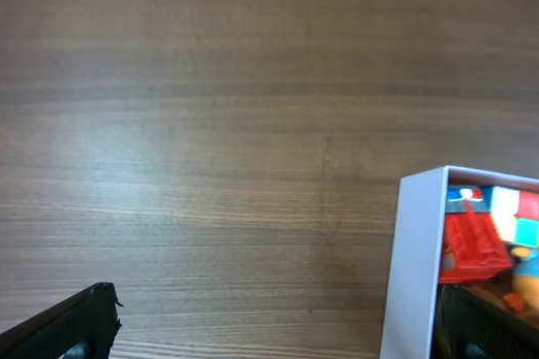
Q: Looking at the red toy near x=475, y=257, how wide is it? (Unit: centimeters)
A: about 4.6 cm
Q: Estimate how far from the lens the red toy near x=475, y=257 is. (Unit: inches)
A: about 10.4 in
